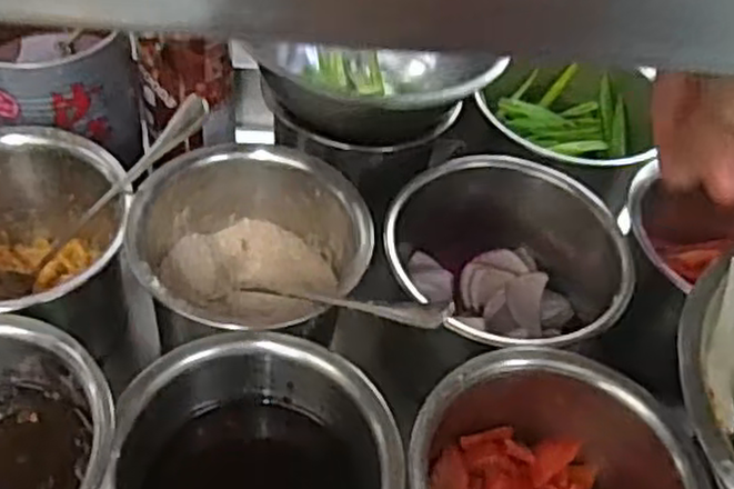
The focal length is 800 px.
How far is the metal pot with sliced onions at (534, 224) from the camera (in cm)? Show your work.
Opposite edges: (382, 251), (631, 251)
Physical size: about 13.2 cm
Size in pixels = 631 - 382 = 249 px
Distance = focal length * physical size / size in pixels = 800 * 13.2 / 249 = 42.4 cm
